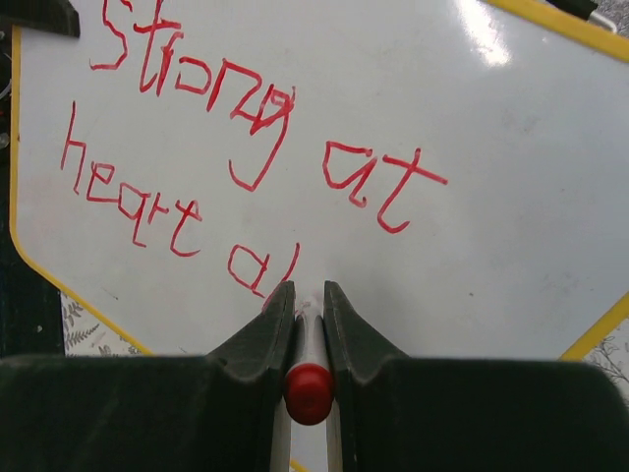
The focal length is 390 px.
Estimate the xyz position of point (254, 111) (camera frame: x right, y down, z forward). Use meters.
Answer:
(-0.029, -0.061, 0.184)

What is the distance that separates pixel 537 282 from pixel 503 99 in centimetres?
7.4

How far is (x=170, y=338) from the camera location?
0.823ft

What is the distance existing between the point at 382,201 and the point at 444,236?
1.21 inches

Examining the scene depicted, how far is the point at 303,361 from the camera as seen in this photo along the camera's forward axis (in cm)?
8.3

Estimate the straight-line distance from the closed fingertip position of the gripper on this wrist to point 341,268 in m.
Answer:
0.042

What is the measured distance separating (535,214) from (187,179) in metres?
0.168

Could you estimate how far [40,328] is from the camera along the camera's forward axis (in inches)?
13.82

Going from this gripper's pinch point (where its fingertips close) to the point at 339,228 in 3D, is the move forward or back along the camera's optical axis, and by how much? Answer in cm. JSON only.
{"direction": "forward", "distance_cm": 3.4}

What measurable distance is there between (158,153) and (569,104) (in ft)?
0.633

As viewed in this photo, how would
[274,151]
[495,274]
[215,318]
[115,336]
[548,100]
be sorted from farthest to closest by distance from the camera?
1. [115,336]
2. [215,318]
3. [274,151]
4. [495,274]
5. [548,100]

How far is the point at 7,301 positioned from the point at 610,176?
46.8 cm

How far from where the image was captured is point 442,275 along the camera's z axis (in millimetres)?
170

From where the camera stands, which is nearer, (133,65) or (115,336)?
(133,65)

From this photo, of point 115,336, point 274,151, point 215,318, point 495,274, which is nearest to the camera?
point 495,274

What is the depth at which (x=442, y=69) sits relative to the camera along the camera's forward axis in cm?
14.9

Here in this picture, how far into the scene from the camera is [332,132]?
17.2 centimetres

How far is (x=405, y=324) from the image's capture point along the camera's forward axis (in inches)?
7.18

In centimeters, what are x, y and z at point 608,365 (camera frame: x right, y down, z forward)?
(19.2, 8.1, 24.9)

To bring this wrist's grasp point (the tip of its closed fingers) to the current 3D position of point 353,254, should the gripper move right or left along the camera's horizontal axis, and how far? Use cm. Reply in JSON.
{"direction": "right", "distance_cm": 2.0}

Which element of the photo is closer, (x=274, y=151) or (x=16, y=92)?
(x=274, y=151)

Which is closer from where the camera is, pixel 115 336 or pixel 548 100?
pixel 548 100

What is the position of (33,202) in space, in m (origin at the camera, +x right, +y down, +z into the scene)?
(-0.197, -0.027, 0.268)

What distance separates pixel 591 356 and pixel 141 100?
1.047 feet

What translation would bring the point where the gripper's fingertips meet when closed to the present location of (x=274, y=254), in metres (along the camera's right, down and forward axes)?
(-0.019, -0.012, 0.052)

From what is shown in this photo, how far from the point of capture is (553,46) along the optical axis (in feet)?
0.435

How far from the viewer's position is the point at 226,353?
0.082 meters
